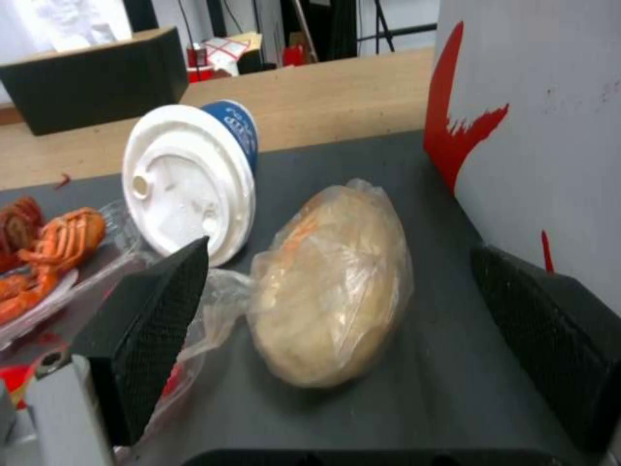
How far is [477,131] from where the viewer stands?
18.4cm

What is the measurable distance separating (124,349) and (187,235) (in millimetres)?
151

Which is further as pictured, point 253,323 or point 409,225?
point 409,225

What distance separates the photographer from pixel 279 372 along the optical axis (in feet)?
0.488

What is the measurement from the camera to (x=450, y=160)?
0.763 ft

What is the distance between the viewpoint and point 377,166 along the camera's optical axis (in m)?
0.303

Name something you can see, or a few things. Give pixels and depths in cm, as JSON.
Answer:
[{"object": "red-and-white takeout bag", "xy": [537, 129], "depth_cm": 13.4}, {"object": "blue-white lidded cup", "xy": [194, 175], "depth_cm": 20.0}]

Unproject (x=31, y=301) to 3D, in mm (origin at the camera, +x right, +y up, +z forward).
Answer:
(-200, -36, 222)

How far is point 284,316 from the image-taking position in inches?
5.53

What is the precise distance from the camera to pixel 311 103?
0.429 meters

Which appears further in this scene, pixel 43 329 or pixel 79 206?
pixel 79 206

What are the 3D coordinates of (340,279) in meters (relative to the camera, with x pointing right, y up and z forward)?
(0.012, -0.014, 0.129)

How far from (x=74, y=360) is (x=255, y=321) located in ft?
0.302

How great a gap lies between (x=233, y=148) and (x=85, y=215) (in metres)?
0.143

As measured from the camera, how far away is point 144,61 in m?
0.446

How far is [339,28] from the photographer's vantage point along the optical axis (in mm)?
2088

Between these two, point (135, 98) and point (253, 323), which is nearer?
point (253, 323)

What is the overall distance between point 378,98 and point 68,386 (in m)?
0.404
